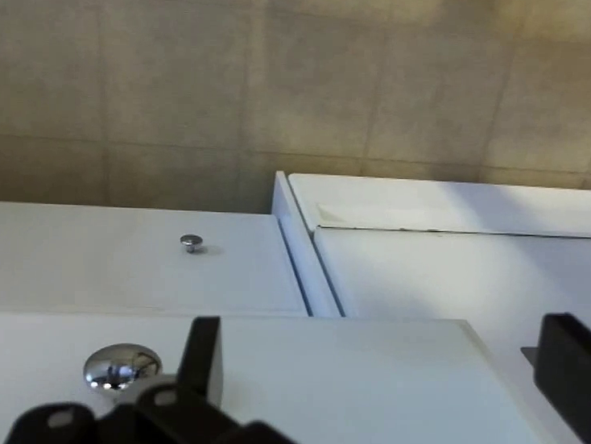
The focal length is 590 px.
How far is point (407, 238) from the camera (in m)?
0.833
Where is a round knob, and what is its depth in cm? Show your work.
Position in the image: (126, 362)
Endpoints: (86, 379), (153, 351)
Size in pixels = sqrt((153 - 86)**2 + (379 - 351)**2) = 73 px
Real size ~ 2.9 cm
Distance = focal length * real size / size in pixels = 590 * 2.9 / 73 = 23.4 cm
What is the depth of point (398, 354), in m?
0.296
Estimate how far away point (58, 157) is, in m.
0.960
